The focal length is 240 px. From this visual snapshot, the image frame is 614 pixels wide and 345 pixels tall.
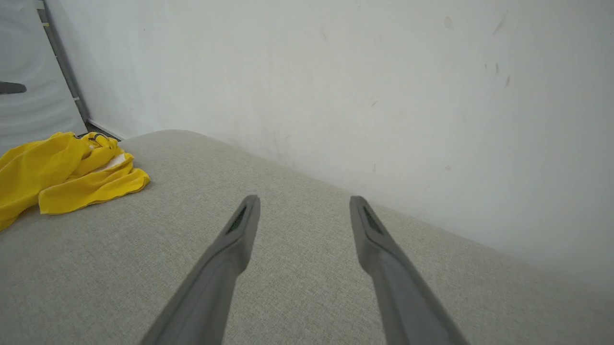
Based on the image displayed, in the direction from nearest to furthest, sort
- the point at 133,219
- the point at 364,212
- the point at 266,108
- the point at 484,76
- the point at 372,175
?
the point at 364,212 → the point at 133,219 → the point at 484,76 → the point at 372,175 → the point at 266,108

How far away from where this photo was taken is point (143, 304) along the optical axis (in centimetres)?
20.0

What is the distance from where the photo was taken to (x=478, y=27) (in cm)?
31.4

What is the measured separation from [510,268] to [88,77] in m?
1.808

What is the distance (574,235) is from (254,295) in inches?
18.76

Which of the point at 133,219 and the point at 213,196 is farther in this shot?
the point at 213,196

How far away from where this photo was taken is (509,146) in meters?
0.351

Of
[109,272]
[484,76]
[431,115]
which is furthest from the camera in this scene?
[431,115]

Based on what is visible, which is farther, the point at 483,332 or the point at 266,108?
the point at 266,108

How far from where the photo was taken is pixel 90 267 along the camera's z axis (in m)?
0.231

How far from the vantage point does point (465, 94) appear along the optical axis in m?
0.355

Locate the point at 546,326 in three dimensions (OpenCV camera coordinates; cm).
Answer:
(21.4, 12.3, 20.1)

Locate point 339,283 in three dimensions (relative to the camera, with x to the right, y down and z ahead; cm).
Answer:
(3.0, 9.0, 22.7)

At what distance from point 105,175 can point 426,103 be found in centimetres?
52.4

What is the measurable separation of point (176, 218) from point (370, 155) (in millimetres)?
364

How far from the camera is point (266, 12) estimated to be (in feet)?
1.572

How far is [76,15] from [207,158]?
47.84 inches

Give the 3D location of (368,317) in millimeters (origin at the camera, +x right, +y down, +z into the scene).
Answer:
(51, 108, 200)

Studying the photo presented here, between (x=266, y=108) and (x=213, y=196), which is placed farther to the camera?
(x=266, y=108)

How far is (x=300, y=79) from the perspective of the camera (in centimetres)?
50.1

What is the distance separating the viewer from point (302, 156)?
589 mm

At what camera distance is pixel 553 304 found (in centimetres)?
22.0

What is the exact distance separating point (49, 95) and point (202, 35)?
1.424m
